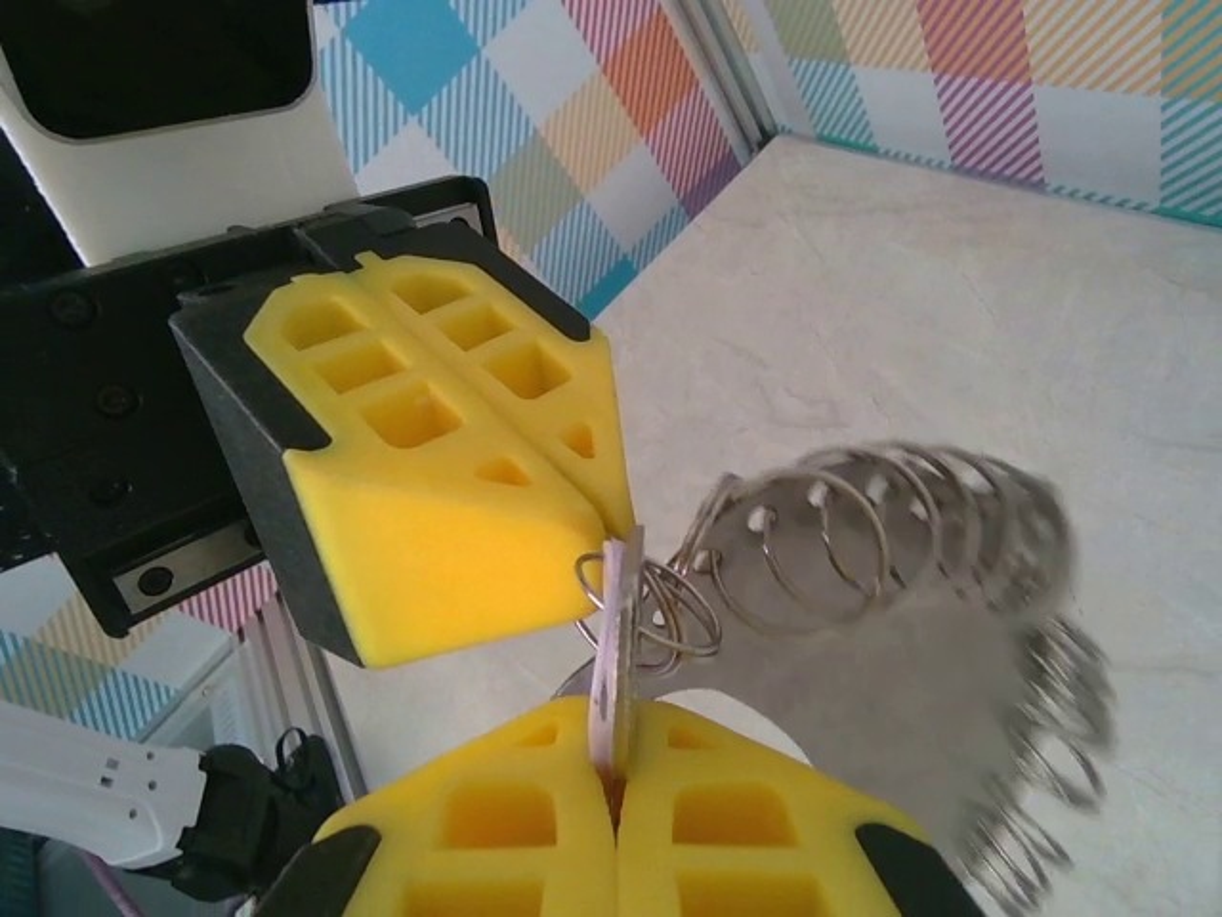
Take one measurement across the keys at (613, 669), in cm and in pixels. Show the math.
True span ≈ 2.5 cm
Opposite edges: (606, 788), (621, 542)
Span in the image = √((621 - 606)² + (788 - 542)²) = 246 px
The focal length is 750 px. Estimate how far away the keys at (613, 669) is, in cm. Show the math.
Depth = focal length × true span / span in the image = 750 × 2.5 / 246 = 7.6 cm
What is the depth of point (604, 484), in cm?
9.2
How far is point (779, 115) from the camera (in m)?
0.80
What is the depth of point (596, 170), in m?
0.78
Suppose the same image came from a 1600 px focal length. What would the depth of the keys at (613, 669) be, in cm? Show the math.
Depth = focal length × true span / span in the image = 1600 × 2.5 / 246 = 16.3 cm
